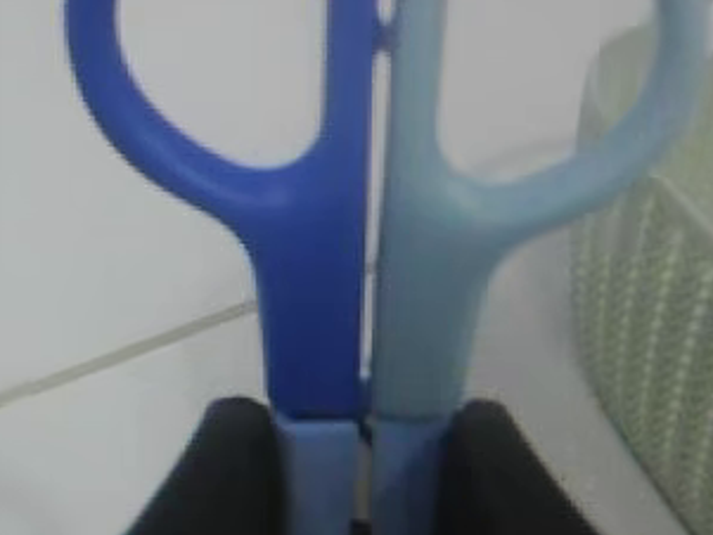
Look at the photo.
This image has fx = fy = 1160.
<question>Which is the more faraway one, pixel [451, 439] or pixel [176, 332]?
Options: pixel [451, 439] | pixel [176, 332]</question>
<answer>pixel [176, 332]</answer>
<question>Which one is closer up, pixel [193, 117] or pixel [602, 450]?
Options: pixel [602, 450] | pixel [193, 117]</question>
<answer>pixel [602, 450]</answer>
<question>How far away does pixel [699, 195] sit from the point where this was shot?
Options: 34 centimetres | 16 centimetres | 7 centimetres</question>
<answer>34 centimetres</answer>
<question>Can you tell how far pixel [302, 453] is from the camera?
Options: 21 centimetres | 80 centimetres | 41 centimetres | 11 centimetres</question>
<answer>11 centimetres</answer>
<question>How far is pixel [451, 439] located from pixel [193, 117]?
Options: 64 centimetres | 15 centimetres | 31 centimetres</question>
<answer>31 centimetres</answer>
